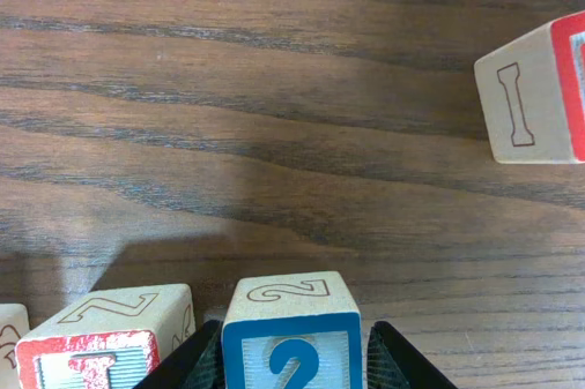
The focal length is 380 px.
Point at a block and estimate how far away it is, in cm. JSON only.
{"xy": [293, 322], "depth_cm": 7.9}
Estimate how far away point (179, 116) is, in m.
0.10
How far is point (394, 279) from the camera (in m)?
0.11
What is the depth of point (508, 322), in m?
0.11
